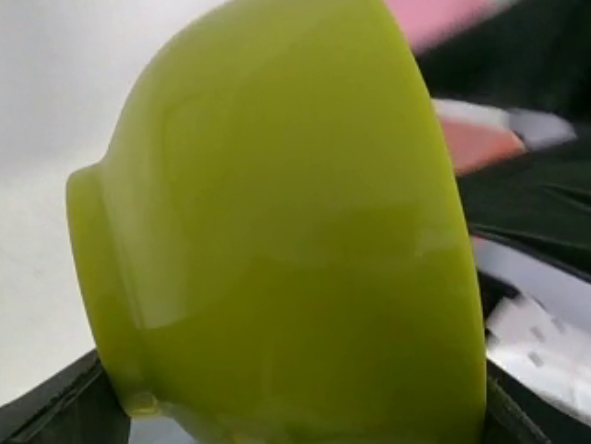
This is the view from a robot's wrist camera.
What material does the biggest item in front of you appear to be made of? It looks like glazed ceramic or smooth, shiny plastic.
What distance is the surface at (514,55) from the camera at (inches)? 10.9
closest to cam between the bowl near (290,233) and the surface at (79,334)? bowl near (290,233)
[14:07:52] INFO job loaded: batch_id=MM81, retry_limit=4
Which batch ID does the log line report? The batch ID in the log line is MM81.
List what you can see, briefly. Bowl, dark gripper parts, pale surface, blurry coloured shapes
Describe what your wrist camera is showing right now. A glossy yellow-green bowl, tipped on its side, fills most of the view, with dark gripper parts at the lower corners. Behind it is a pale, plain surface on the left and a blurry mix of black, pink, orange and white shapes on the right.
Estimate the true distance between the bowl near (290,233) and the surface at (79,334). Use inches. 15.3
